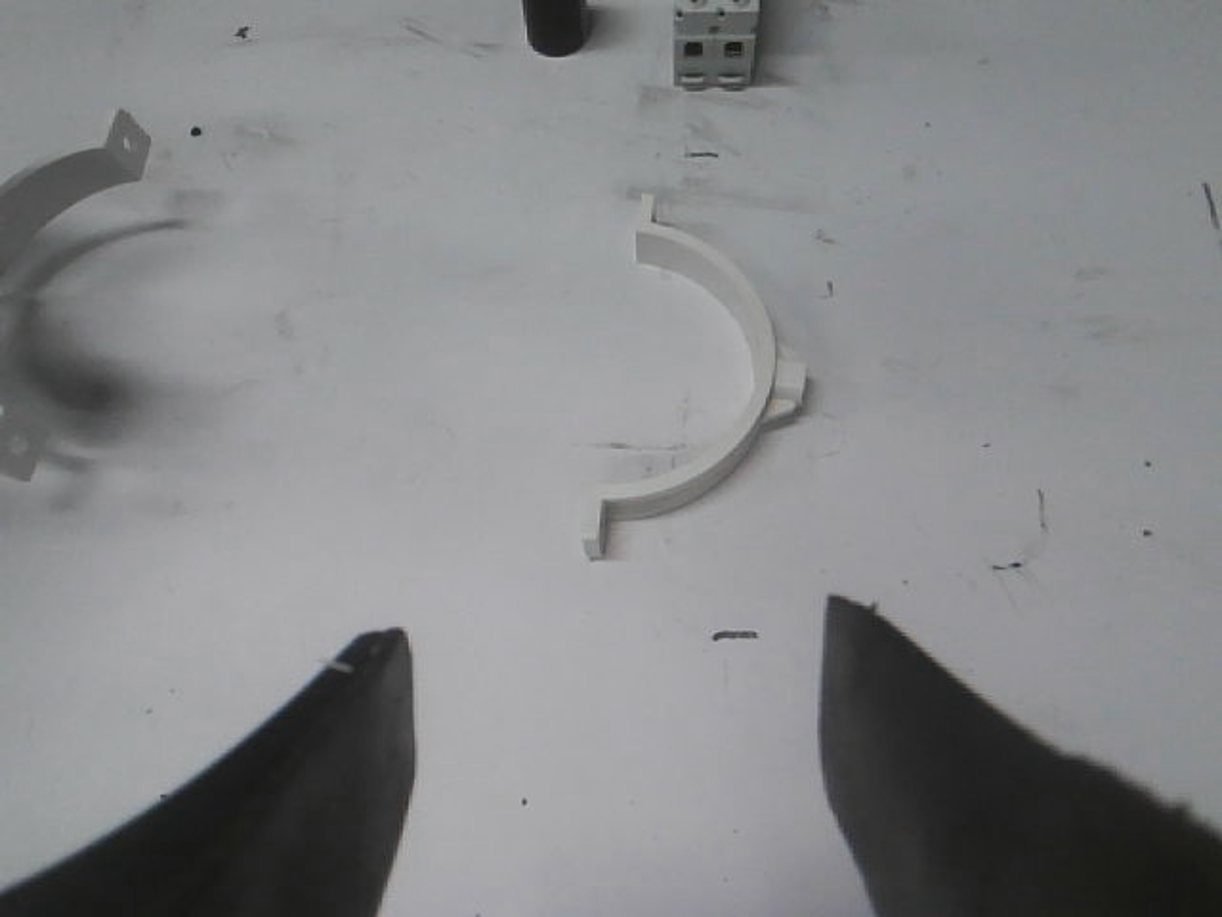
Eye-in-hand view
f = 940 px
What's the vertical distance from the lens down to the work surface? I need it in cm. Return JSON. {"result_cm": 32.2}
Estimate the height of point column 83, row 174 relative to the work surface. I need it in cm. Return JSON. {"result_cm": 3.6}
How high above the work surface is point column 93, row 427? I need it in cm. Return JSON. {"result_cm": 0.0}
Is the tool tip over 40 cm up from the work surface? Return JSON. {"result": false}
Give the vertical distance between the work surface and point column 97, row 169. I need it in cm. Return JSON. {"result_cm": 3.6}
